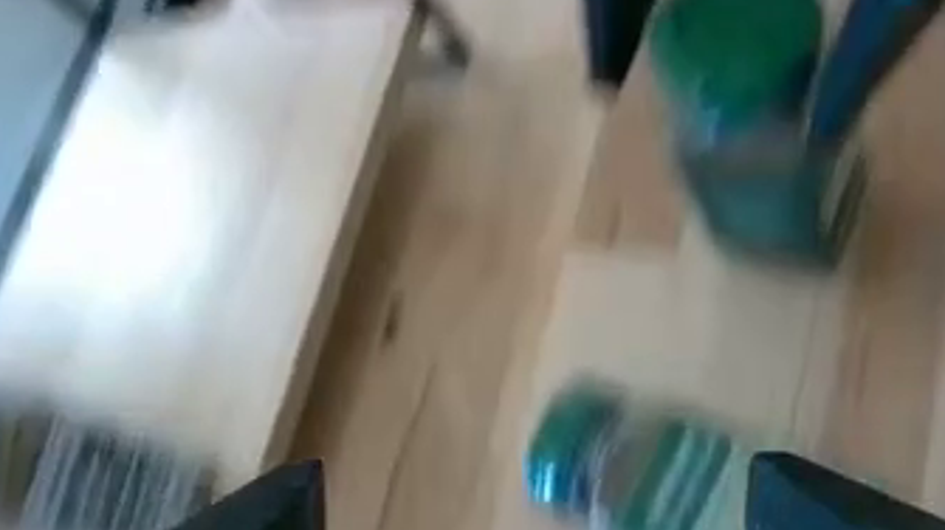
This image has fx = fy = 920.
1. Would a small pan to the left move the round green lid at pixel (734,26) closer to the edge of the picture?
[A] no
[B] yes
[B] yes
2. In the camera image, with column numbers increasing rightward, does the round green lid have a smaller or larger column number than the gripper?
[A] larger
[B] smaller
[A] larger
